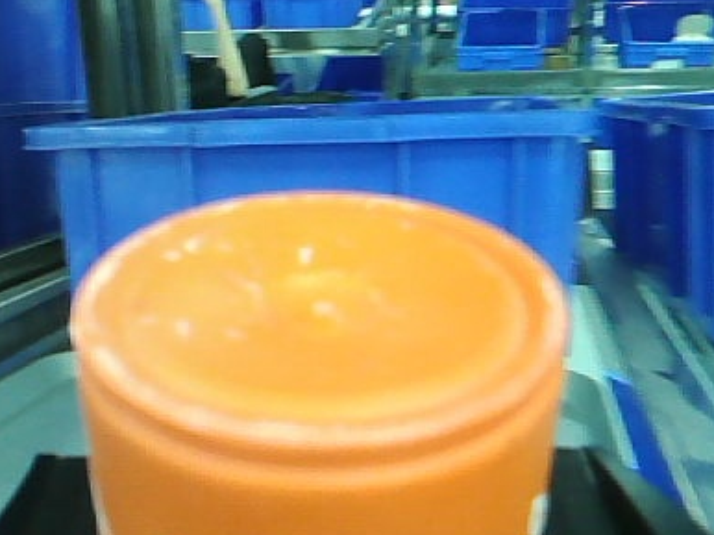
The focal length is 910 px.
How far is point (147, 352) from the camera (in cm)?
7.7
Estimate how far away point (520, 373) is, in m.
0.076
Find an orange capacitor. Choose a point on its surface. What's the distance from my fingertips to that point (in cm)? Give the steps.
Where the fingertips would meet: at (308, 490), depth ~ 12.0 cm
Orange capacitor: at (320, 374), depth ~ 7.4 cm
Ahead = object depth - fingertip depth = 7.4 - 12.0 = -4.6 cm
Right of the fingertips ~ 0.1 cm
Down from the fingertips ~ -2.1 cm
Straight-line distance = sqrt(ahead**2 + right**2 + down**2) = sqrt((-4.6)**2 + 0.1**2 + (-2.1)**2) = 5.1 cm
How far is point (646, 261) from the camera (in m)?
0.822
